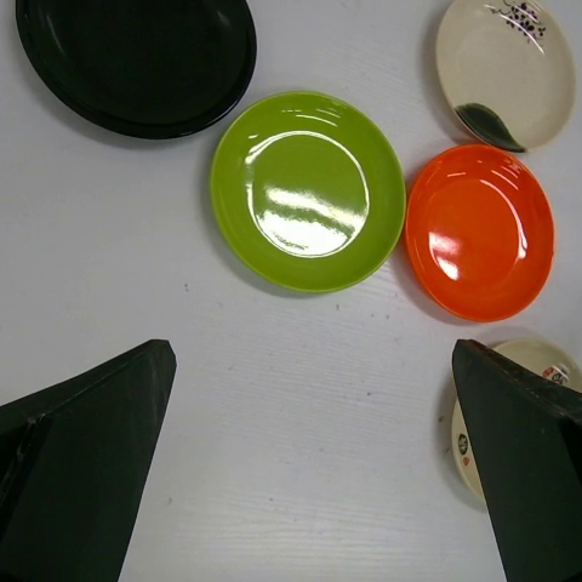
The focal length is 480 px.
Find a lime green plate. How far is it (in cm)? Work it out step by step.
Position in the image: (308, 178)
Endpoints: (237, 120), (380, 263)
Size in pixels = √((380 - 237)² + (263 - 120)²) = 202 px
Actual size ≈ 14.8 cm
Depth = focal length × actual size / size in pixels = 480 × 14.8 / 202 = 35.2 cm
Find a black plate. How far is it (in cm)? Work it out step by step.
Position in the image: (154, 69)
Endpoints: (35, 69), (252, 69)
Size in pixels = 252 - 35 = 217 px
Actual size ≈ 13.8 cm
Depth = focal length × actual size / size in pixels = 480 × 13.8 / 217 = 30.5 cm
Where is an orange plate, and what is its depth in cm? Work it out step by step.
Position in the image: (480, 229)
Endpoints: (479, 144), (479, 320)
Size in pixels = 320 - 144 = 176 px
Actual size ≈ 15.0 cm
Depth = focal length × actual size / size in pixels = 480 × 15.0 / 176 = 40.9 cm
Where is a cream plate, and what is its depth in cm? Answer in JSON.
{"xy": [505, 63], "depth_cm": 43.2}
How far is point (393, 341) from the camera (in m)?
0.384
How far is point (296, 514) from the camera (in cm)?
35.2
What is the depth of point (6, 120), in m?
0.300
